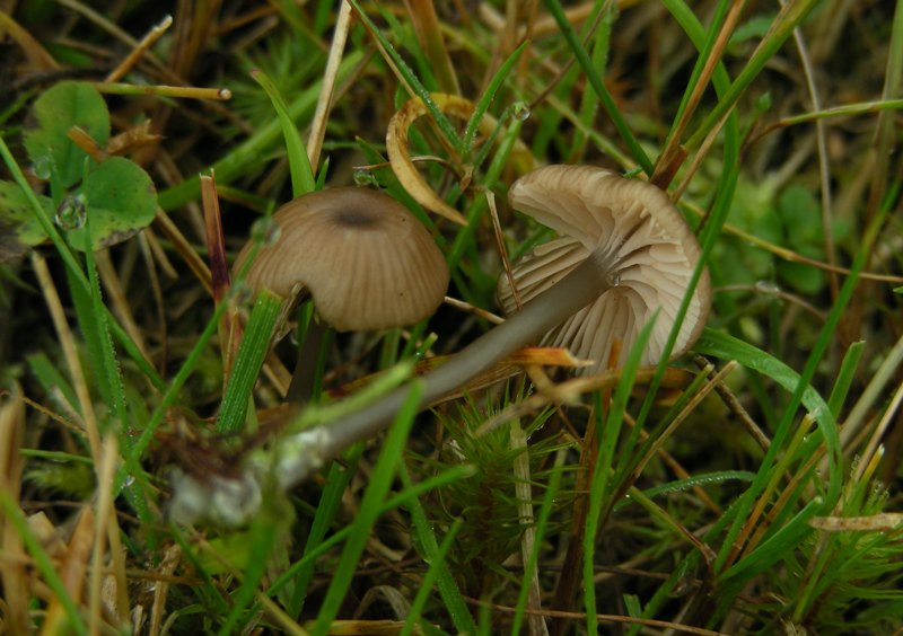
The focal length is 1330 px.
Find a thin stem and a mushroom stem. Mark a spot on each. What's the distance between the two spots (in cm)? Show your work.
Thin stem: pixel (479, 354), depth ≈ 12.8 cm
Mushroom stem: pixel (386, 407), depth ≈ 11.8 cm
Gap across the image ≈ 1.0 cm
Depth gap = 12.8 − 11.8 = 1.0 cm
Straight-line distance = √(gap across the image² + depth gap²) = √(1.0² + 1.0²) = 1.4 cm
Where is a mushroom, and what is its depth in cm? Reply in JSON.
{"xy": [558, 301], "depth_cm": 13.3}
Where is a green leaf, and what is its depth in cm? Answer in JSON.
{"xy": [58, 126], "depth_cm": 14.7}
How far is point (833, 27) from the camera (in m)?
0.189
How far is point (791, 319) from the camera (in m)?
0.170
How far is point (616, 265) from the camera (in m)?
0.137
